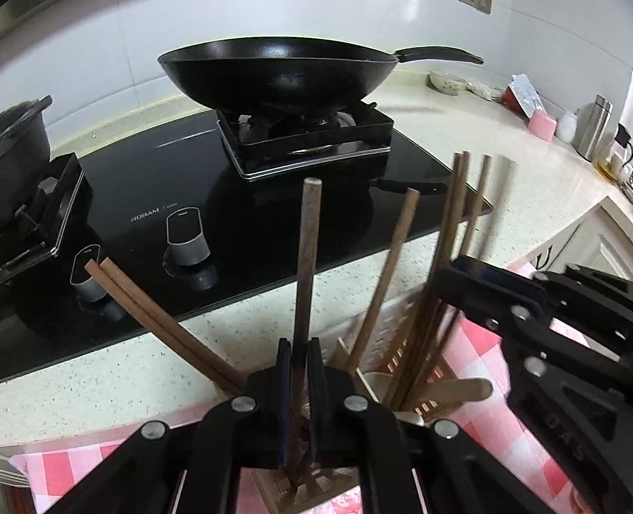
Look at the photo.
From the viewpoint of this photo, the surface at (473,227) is 6 inches away.
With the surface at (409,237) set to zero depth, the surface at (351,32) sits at 11 inches.
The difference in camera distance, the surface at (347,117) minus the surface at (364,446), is 12 inches.
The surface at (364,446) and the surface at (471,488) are 1 inch apart.
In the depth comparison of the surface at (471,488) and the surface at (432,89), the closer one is the surface at (471,488).
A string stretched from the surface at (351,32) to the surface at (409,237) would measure 24 inches.
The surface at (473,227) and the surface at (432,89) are 31 inches apart.
